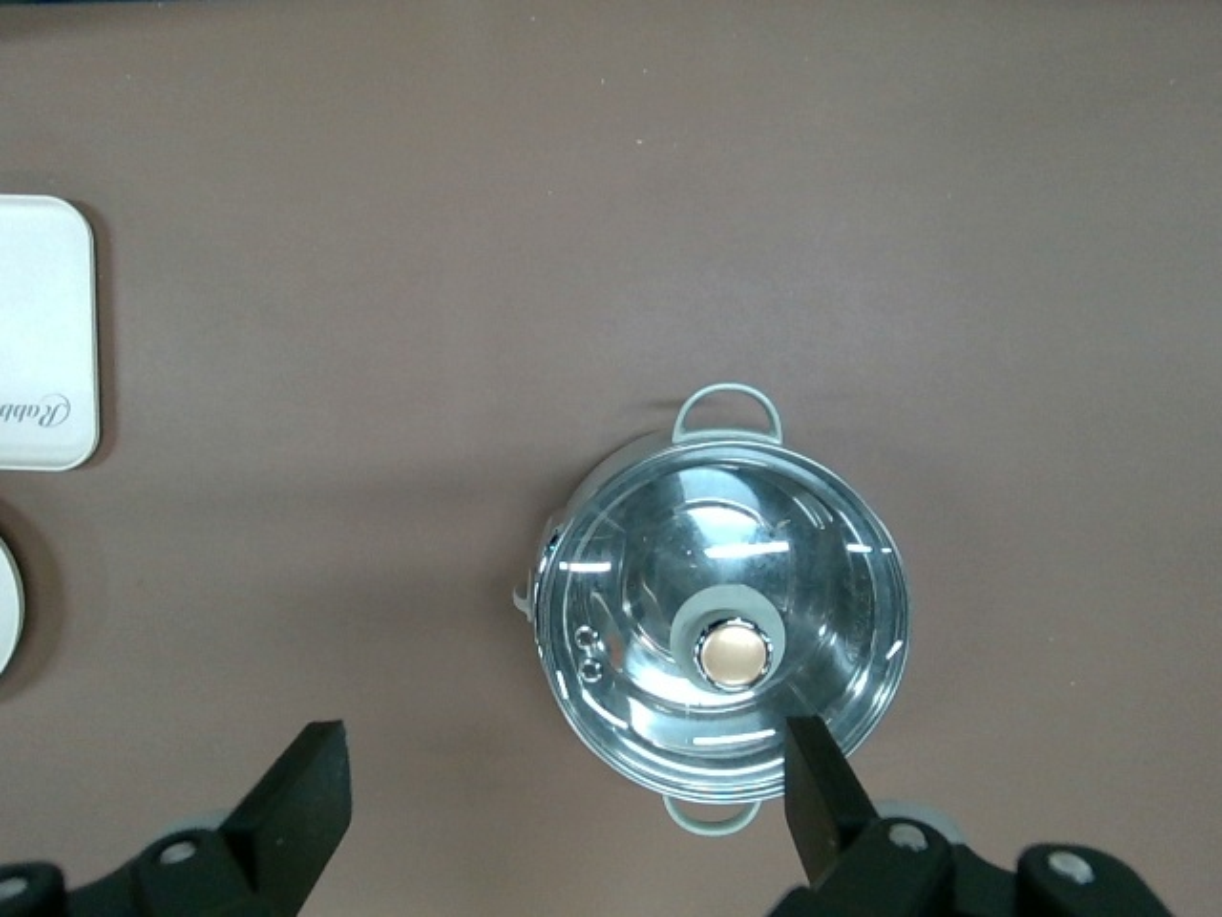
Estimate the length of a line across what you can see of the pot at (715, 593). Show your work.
Actual size ~ 23.9 cm
Opposite edges: (580, 738), (854, 491)
Size in pixels = sqrt((854 - 580)**2 + (738 - 491)**2) = 369 px
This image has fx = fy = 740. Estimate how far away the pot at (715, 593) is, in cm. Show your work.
Distance = focal length * actual size / size in pixels = 740 * 23.9 / 369 = 47.9 cm
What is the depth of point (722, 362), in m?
0.594
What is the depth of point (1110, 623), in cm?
60.5
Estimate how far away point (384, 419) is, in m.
0.603
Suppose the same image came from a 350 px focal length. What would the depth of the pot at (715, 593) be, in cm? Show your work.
Distance = focal length * actual size / size in pixels = 350 * 23.9 / 369 = 22.7 cm
